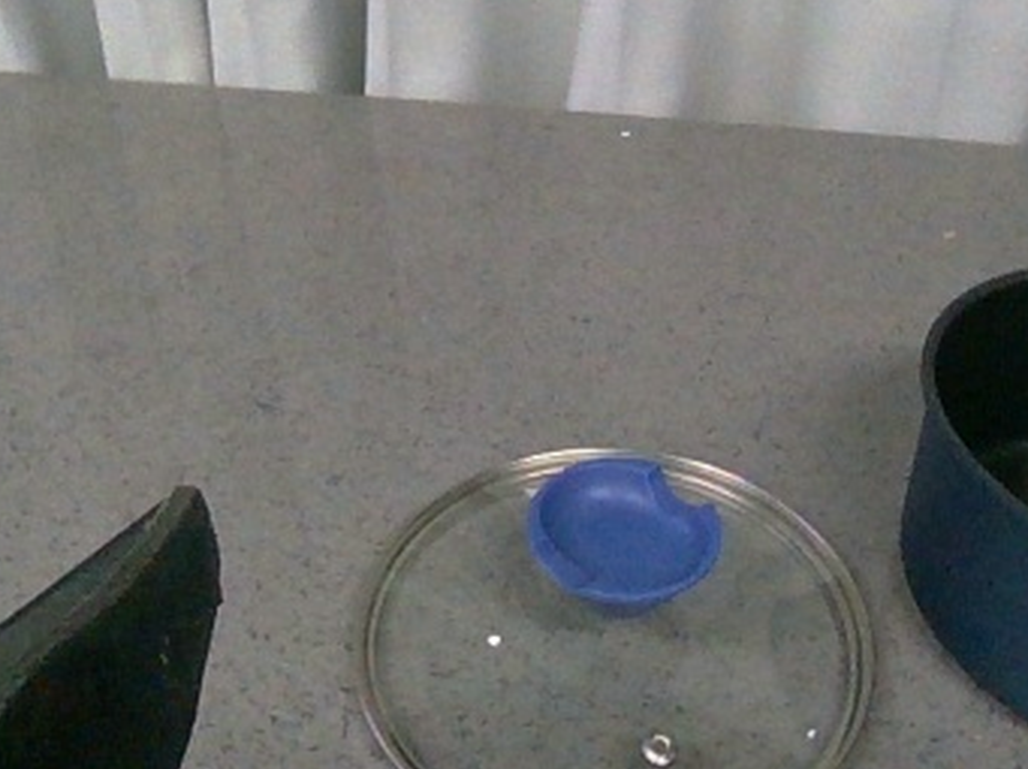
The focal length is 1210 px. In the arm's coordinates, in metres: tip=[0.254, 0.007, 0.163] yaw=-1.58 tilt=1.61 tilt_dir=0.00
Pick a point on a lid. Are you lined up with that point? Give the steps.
Lid: at (583, 719)
Spot straight below the gripper: below the image
Offset right in the image ≈ 0.000 m
Offset up in the image ≈ 0.188 m
Image right, in the arm's axes = (cos(yaw), sin(yaw)) = (cos(-1.58), sin(-1.58)) = (-0.009, -1.000)
Image up, in the arm's axes = (-sin(yaw), cos(yaw)) = (1.000, -0.009)
Move = offset right * image right + offset up * image up = 0.000 * (-0.009, -1.000) + 0.188 * (1.000, -0.009) = (0.188, -0.002) m
Target = tip + move = (0.254, 0.007) + (0.188, -0.002) = (0.442, 0.005) m
Distance to move = sqrt(0.188^2 + (-0.002)^2) = 0.188 m
Lined up (within 0.02 m)? 0.188 >= 0.02, so no
